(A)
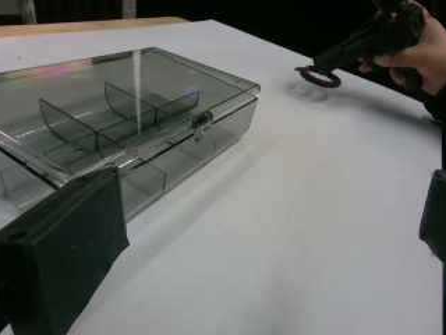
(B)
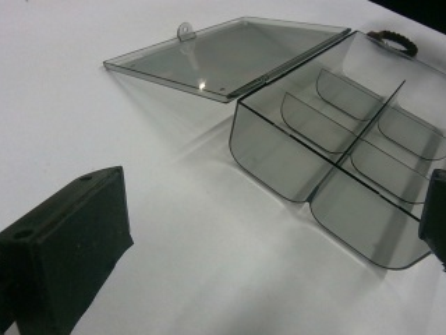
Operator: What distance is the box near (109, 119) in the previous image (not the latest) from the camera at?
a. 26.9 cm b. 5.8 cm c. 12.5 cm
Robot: a
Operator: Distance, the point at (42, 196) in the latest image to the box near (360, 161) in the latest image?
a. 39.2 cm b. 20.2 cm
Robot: b
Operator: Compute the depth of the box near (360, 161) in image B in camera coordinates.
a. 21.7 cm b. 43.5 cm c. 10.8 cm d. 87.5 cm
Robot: a
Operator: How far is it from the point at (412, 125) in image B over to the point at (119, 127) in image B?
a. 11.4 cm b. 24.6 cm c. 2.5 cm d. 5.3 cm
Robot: b
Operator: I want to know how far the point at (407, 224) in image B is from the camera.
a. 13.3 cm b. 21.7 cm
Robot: a
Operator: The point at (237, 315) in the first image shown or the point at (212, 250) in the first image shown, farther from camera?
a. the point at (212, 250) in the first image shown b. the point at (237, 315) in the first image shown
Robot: a
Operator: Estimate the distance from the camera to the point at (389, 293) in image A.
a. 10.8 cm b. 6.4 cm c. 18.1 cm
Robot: c
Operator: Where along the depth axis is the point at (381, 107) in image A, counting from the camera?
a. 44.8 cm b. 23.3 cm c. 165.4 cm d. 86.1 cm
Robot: a
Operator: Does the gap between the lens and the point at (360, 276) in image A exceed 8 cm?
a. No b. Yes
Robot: b
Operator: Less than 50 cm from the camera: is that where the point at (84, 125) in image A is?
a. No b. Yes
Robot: b
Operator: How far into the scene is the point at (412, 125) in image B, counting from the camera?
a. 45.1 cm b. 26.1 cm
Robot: b
